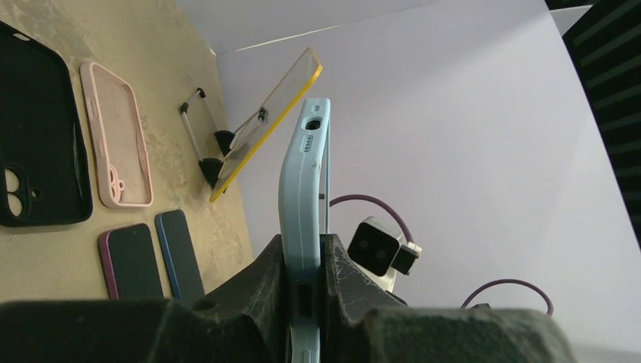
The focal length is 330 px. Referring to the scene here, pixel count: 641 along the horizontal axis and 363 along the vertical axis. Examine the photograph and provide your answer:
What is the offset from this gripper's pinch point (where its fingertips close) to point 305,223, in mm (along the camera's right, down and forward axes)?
(2, -13, -49)

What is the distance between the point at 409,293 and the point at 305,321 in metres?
0.750

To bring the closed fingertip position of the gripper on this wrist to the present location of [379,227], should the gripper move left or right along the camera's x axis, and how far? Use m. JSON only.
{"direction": "right", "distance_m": 0.057}

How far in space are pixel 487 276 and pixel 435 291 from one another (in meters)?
0.133

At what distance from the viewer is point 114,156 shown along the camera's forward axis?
336mm

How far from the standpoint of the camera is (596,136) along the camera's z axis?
0.819 meters

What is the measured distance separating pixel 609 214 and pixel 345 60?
2.534 feet

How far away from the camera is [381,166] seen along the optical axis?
0.837m

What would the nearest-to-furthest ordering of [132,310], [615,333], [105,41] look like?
[132,310]
[105,41]
[615,333]

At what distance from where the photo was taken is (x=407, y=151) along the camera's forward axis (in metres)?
0.839

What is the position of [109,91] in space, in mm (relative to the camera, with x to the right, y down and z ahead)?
(-237, -102, 352)

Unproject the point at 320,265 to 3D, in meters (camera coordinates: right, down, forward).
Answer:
(-0.002, 0.026, 0.106)

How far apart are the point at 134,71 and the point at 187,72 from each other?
0.206m

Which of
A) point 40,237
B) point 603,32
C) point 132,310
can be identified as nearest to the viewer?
point 132,310

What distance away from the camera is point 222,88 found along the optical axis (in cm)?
85.6

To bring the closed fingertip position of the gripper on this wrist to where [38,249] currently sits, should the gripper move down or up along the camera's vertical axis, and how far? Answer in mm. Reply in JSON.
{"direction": "down", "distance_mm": 22}

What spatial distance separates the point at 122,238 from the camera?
0.311m

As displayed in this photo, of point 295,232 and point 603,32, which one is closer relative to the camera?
point 295,232

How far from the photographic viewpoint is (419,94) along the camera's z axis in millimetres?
856

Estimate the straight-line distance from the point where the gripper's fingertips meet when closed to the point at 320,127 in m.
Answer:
0.056

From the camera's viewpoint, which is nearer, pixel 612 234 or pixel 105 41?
pixel 105 41

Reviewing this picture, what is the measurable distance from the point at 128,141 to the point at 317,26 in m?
0.667

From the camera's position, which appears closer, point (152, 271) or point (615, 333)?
point (152, 271)

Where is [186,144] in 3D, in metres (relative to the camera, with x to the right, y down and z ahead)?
(-0.231, -0.066, 0.538)

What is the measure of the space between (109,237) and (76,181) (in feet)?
0.185

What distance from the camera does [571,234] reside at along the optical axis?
2.603ft

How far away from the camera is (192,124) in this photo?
1.928 feet
